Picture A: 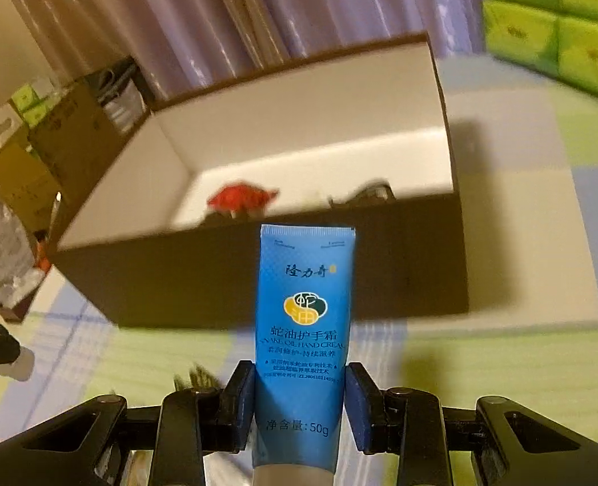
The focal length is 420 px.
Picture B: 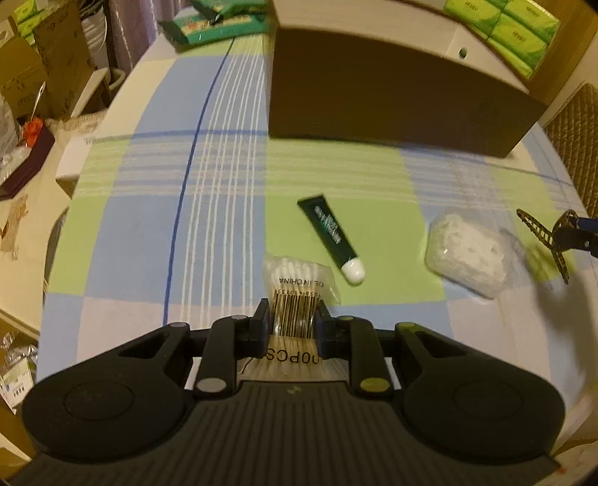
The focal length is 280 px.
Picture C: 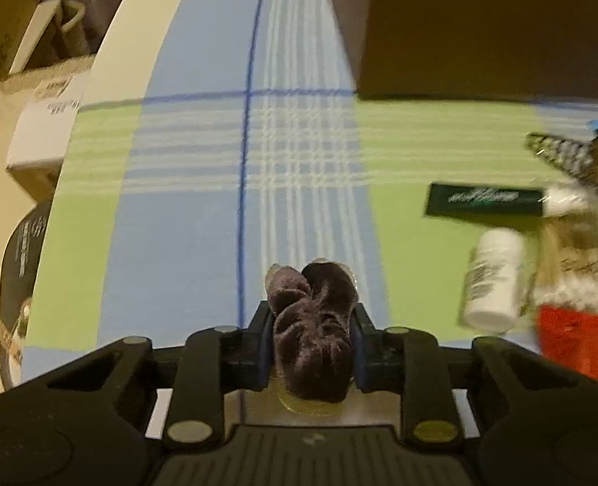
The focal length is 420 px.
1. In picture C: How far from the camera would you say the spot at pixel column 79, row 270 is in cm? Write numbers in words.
twenty-one centimetres
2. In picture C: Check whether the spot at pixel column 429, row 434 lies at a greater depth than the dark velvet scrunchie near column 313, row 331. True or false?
false
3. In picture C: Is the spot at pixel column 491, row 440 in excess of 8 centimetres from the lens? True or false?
false
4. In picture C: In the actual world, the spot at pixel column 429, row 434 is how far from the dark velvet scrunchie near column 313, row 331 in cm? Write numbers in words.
seven centimetres
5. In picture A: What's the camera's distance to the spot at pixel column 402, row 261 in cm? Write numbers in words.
twenty-five centimetres
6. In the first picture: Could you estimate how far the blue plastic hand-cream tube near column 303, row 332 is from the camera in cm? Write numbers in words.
thirteen centimetres
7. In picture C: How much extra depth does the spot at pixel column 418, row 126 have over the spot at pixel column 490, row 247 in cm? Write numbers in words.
seven centimetres
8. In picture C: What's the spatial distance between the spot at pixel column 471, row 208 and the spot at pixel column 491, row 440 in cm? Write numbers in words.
eighteen centimetres
